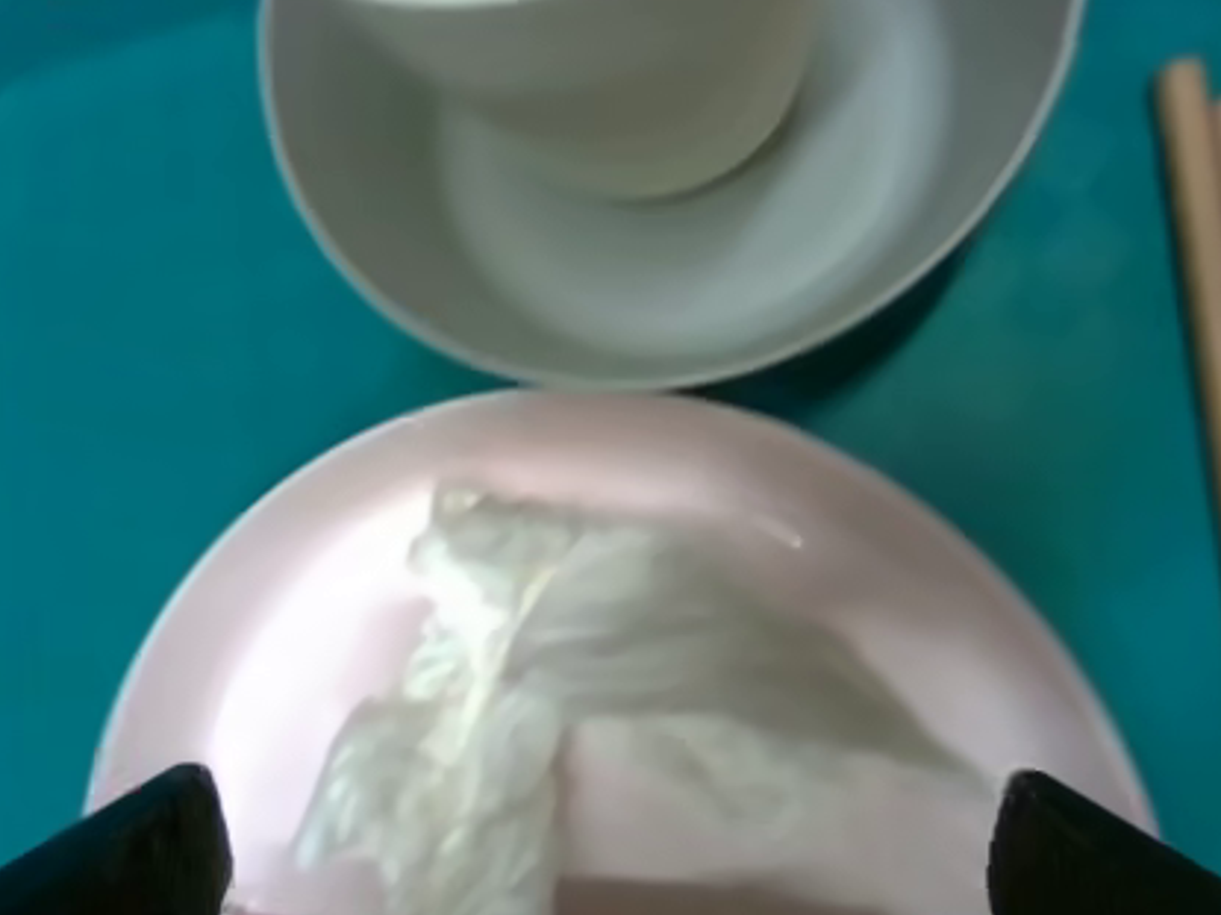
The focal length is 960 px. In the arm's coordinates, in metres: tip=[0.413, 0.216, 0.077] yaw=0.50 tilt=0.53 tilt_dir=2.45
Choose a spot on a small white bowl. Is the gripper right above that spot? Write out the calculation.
Small white bowl: pixel (575, 289)
Going straight down, the gripper lands at: (695, 697)
Gap right in the image ≈ -0.024 m
Gap up in the image ≈ 0.075 m
Image right, in the arm's axes = (cos(yaw), sin(yaw)) = (cos(0.50), sin(0.50)) = (0.878, 0.479)
Image up, in the arm's axes = (-sin(yaw), cos(yaw)) = (-0.479, 0.878)
Move = gap right × image right + gap up × image up = -0.024 × (0.878, 0.479) + 0.075 × (-0.479, 0.878) = (-0.057, 0.054) m
Goal = tip + move = (0.413, 0.216) + (-0.057, 0.054) = (0.356, 0.270) m
Length of the move = √((-0.057)² + 0.054²) = 0.079 m
Lined up (within 0.02 m)? 0.079 ≥ 0.02, so no
